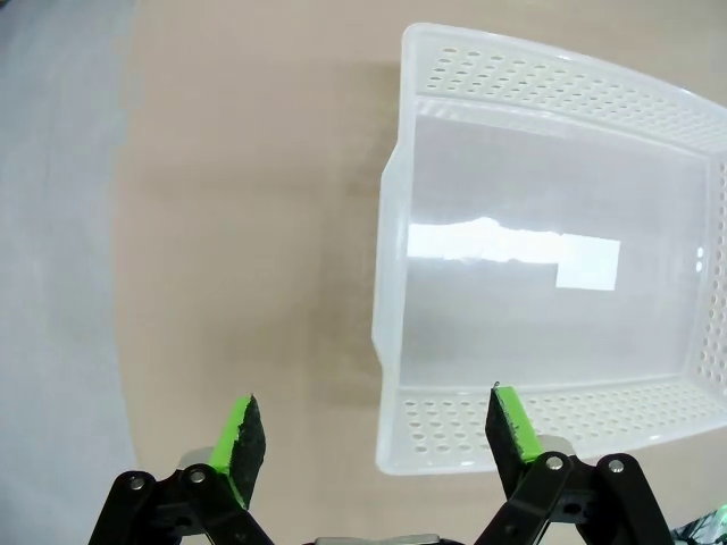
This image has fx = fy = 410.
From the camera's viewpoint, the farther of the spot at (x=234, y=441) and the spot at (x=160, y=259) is the spot at (x=160, y=259).
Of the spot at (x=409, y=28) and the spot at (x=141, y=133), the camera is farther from the spot at (x=141, y=133).
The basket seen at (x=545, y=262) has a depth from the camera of 25.3 centimeters.
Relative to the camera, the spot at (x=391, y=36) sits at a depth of 22.7 centimeters.
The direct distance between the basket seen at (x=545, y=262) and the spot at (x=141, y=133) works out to 28.0 centimeters.
